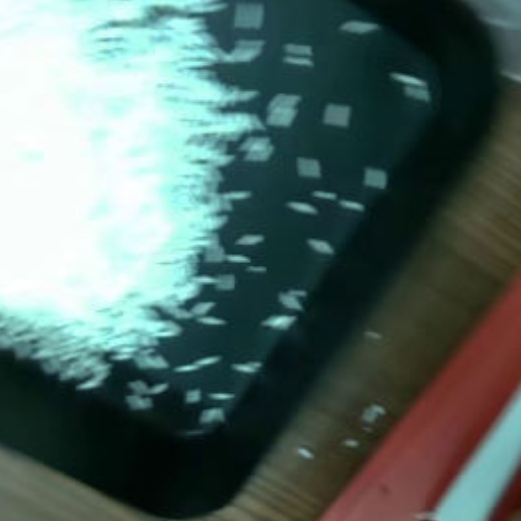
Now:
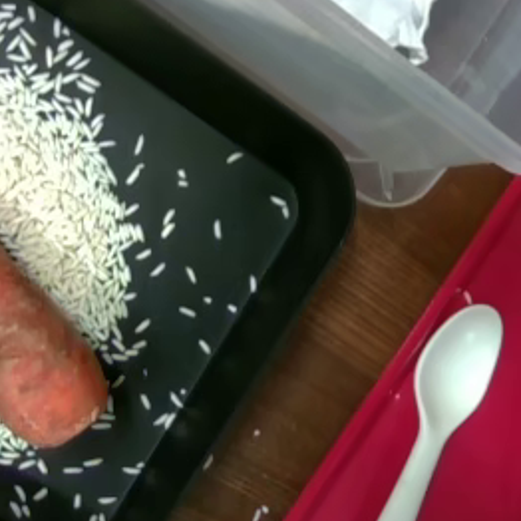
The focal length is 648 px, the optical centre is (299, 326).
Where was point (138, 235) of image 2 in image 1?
[245, 125]
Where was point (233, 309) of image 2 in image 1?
[355, 206]
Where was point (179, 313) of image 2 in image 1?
[288, 208]
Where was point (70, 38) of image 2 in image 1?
out of view
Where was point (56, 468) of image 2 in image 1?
[174, 364]
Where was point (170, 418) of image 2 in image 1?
[285, 320]
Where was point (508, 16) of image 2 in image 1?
out of view
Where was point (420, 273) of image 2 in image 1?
out of view
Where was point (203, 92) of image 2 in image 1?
out of view
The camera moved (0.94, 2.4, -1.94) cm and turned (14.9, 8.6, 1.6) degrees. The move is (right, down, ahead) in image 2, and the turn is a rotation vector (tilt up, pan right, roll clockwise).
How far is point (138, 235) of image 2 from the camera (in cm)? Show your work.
In image 1: (245, 125)
Lens distortion: small
Corrected for the turn = (245, 125) rotated by (-14.9, -8.6, -1.6) degrees = (146, 300)
Shift in y = 300 − 235 = 65 px
Pixels from centre = 300 − 326 = -26 px
Depth = (focal length × move down − pixels from centre × move ahead) / shift = (648 × 2.4 − (-26) × (-1.94)) / 65 = (1555.2 − 50.44) / 65 = 1504.76 / 65 = 23.2 cm
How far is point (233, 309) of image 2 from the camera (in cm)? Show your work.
In image 1: (355, 206)
Lens distortion: small
Corrected for the turn = (355, 206) rotated by (-14.9, -8.6, -1.6) degrees = (256, 376)
Shift in y = 376 − 309 = 67 px
Pixels from centre = 376 − 326 = 50 px
Depth = (focal length × move down − pixels from centre × move ahead) / shift = (648 × 2.4 − 50 × (-1.94)) / 67 = (1555.2 − (-97)) / 67 = 1652.2 / 67 = 24.7 cm
